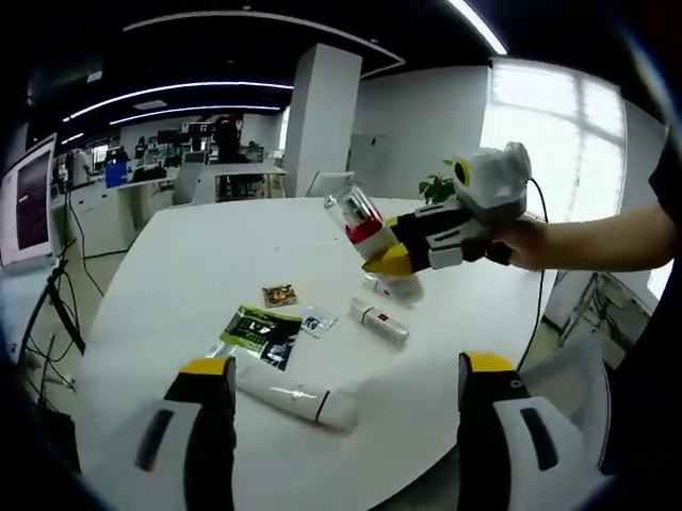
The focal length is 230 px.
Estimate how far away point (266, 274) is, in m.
0.494
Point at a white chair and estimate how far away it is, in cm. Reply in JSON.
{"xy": [192, 183], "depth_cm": 159.1}
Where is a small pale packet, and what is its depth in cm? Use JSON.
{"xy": [317, 320], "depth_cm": 38.4}
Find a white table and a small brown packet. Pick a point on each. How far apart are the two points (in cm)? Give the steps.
White table: pixel (192, 266), depth ≈ 46.4 cm
Small brown packet: pixel (279, 295), depth ≈ 43.3 cm
Difference in the image plane ≈ 25.3 cm
Depth difference = 46.4 - 43.3 = 3.1 cm
Total distance = √(difference in the image plane² + depth difference²) = √(25.3² + 3.1²) = 25.5 cm
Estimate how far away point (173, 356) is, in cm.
24.1
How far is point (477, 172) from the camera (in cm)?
16.6
